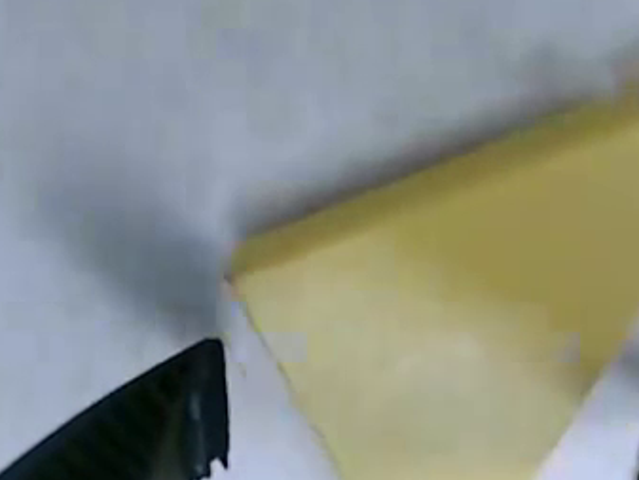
camera-to-surface at column 40, row 386 distance	15 centimeters
nearer the camera, the surface at column 0, row 450 or the surface at column 376, row 52	the surface at column 376, row 52
more remote of the surface at column 512, row 429 and the surface at column 164, row 418	the surface at column 512, row 429
the surface at column 207, row 289 z-depth	14 centimeters
the surface at column 97, row 110 depth	12 centimeters
Euclidean distance the surface at column 512, row 429 to the surface at column 0, row 450	9 centimeters
